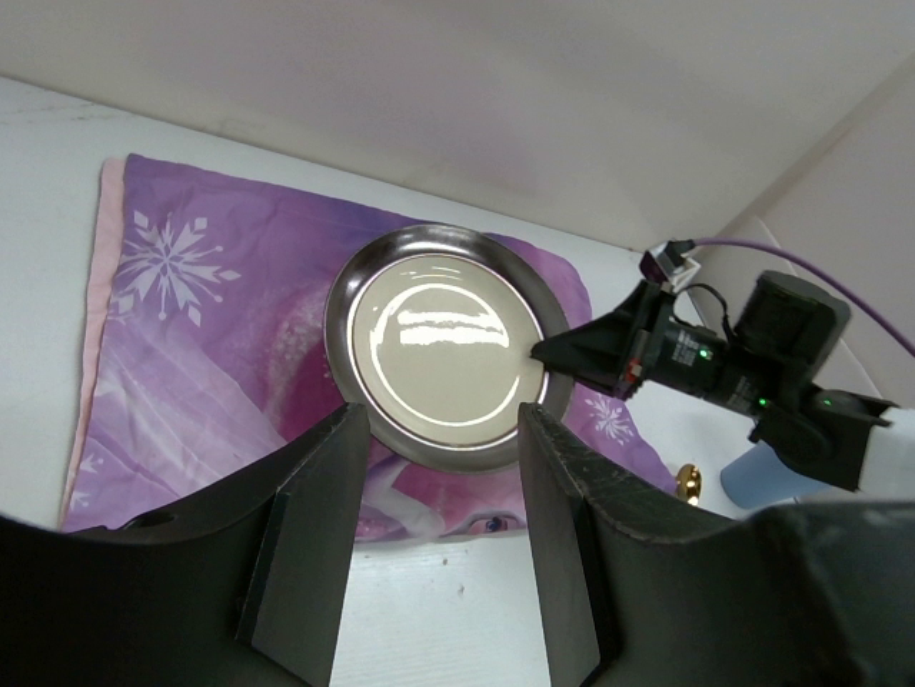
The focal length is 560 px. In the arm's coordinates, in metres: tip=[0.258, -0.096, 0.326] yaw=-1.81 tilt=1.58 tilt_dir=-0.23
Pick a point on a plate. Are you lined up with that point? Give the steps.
Plate: at (436, 315)
Going straight down, the gripper lands at: (234, 649)
Error right in the picture ≈ 0.089 m
Error up in the picture ≈ 0.248 m
Picture right, in the arm's axes = (cos(yaw), sin(yaw)) = (cos(-1.81), sin(-1.81)) = (-0.237, -0.972)
Picture up, in the arm's axes = (-sin(yaw), cos(yaw)) = (0.972, -0.237)
Move = error right * picture right + error up * picture up = 0.089 * (-0.237, -0.972) + 0.248 * (0.972, -0.237) = (0.220, -0.145) m
Target = tip + move = (0.258, -0.096) + (0.220, -0.145) = (0.478, -0.241) m
Distance to move = sqrt(0.220^2 + (-0.145)^2) = 0.263 m
Lined up (within 0.02 m)? 0.263 >= 0.02, so no
